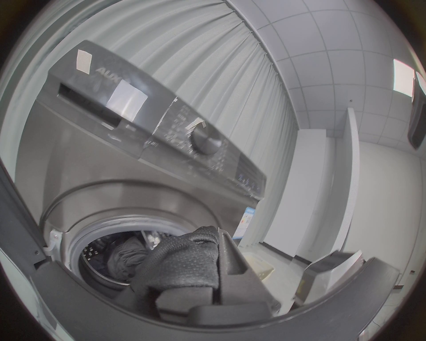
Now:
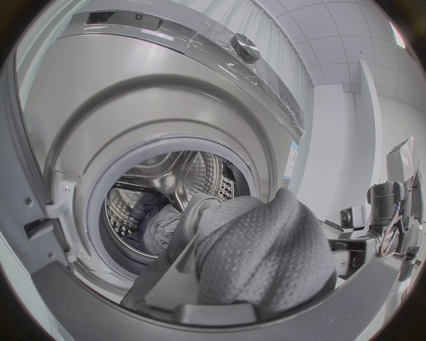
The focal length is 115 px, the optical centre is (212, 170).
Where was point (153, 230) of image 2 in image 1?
[116, 258]
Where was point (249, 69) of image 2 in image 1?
[203, 163]
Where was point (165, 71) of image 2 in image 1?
[123, 175]
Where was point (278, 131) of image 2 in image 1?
[228, 207]
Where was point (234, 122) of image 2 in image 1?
[182, 208]
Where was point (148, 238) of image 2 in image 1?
[111, 263]
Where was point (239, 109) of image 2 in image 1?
[188, 198]
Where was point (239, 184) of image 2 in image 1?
hidden
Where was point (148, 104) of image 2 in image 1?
[111, 199]
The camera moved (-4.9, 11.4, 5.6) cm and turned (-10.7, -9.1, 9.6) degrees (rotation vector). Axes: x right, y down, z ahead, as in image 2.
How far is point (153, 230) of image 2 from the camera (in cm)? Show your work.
Match in image 1: (116, 258)
Lens distortion: too large to triangulate
Depth by eye ~ 32.1 cm
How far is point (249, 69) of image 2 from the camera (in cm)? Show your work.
Match in image 1: (203, 163)
Lens distortion: too large to triangulate
Depth by eye ~ 14.4 cm
